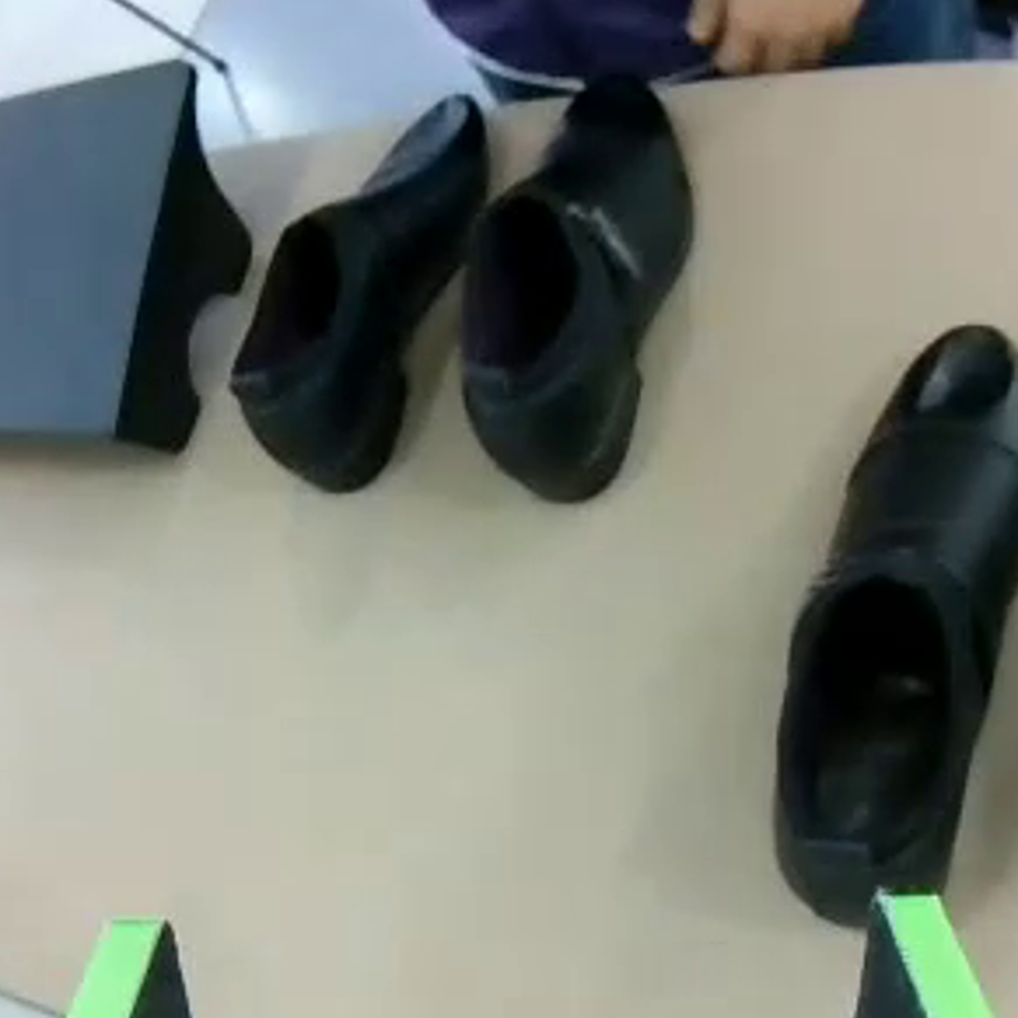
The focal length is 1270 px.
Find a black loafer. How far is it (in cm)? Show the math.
Location: (358, 267)
Edges: (274, 250), (429, 305)
Apparent span = sqrt((429 - 274)^2 + (305 - 250)^2) = 164 px
True span: about 8.9 cm
Depth = focal length * true span / apparent span = 1270 * 8.9 / 164 = 68.9 cm
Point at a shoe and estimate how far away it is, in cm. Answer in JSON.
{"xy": [897, 638], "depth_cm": 49.0}
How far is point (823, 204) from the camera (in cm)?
64.0
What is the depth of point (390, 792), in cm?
61.3
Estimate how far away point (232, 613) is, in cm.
69.9
